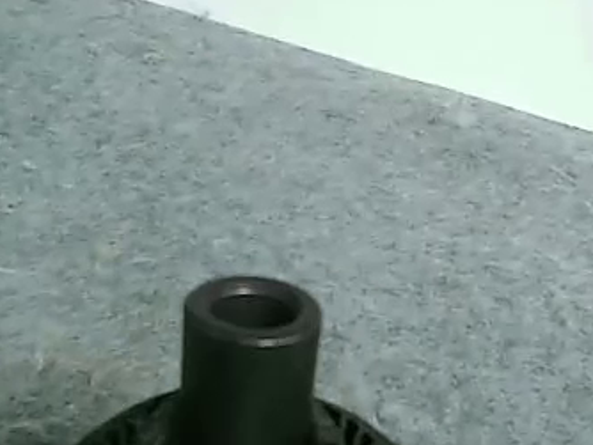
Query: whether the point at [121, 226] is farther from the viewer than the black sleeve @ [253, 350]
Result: Yep.
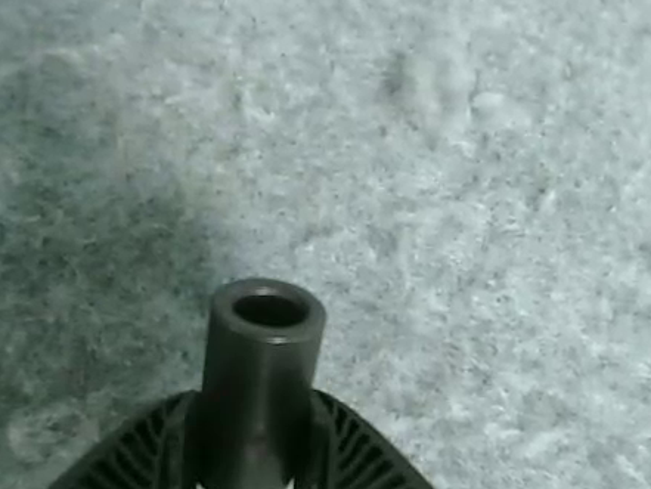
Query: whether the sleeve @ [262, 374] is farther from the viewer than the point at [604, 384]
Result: Nope.
